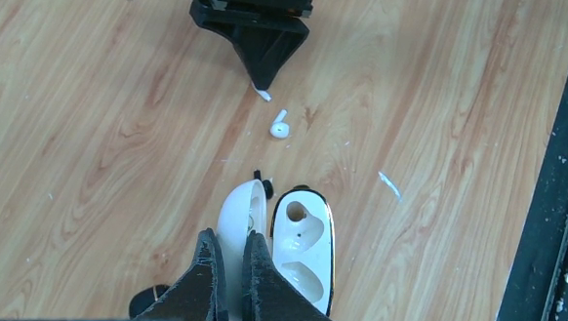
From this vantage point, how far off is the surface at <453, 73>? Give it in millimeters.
425mm

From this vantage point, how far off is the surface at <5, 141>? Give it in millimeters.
423mm

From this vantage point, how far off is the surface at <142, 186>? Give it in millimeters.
396mm

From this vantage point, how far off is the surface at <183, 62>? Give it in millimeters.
447mm

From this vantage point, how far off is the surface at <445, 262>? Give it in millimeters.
359mm

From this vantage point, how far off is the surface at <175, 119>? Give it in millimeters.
423mm

